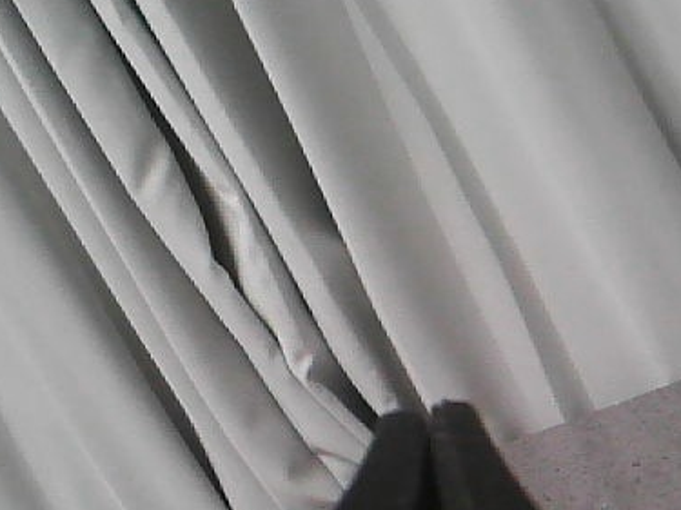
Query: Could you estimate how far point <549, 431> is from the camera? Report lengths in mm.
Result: 746 millimetres.
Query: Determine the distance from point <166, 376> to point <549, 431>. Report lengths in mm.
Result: 350 millimetres.
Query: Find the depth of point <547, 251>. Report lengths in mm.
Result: 727 millimetres.
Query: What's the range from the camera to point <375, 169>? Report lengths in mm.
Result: 740 millimetres.
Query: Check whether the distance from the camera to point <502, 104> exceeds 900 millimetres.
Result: No.
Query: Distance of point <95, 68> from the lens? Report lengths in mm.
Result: 773 millimetres.
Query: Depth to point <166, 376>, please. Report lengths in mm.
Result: 840 millimetres.
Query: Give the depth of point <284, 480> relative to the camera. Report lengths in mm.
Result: 841 millimetres.
